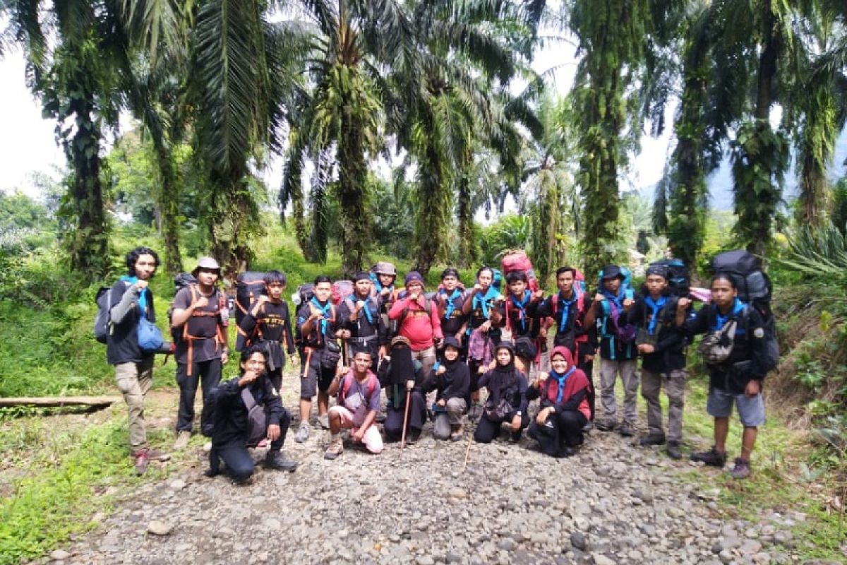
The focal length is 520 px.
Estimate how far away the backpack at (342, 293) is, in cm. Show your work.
Edge pixels: (339, 280), (339, 304)
Real size ≈ 31.2 cm
Size in the image = 304 - 280 = 24 px
Distance = focal length · real size / size in the image = 520 · 31.2 / 24 = 676.0 cm
